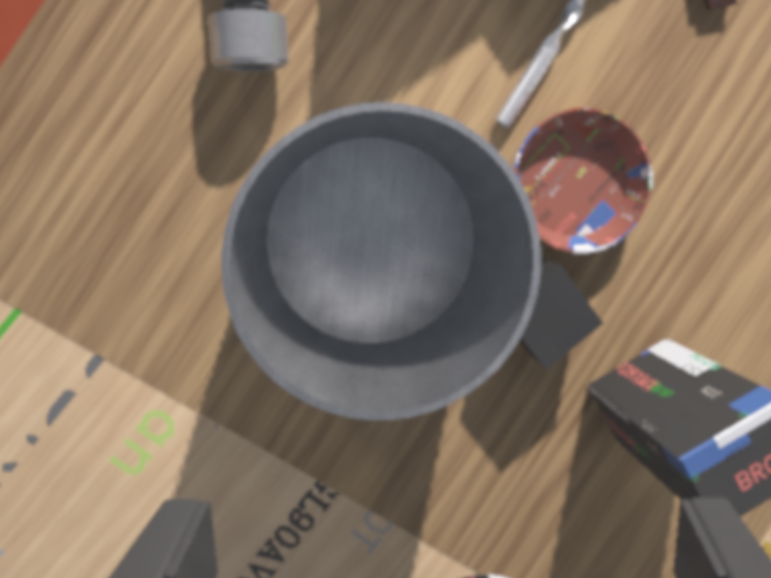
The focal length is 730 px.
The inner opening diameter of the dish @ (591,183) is 6.2 centimetres.
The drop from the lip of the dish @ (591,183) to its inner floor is 1.2 centimetres.
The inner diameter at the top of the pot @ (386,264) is 10.0 centimetres.
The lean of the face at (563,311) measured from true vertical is 90 degrees.
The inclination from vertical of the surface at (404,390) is 2 degrees.
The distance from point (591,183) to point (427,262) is 8.4 centimetres.
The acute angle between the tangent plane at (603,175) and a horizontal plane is 0 degrees.
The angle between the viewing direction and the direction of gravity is 10 degrees.
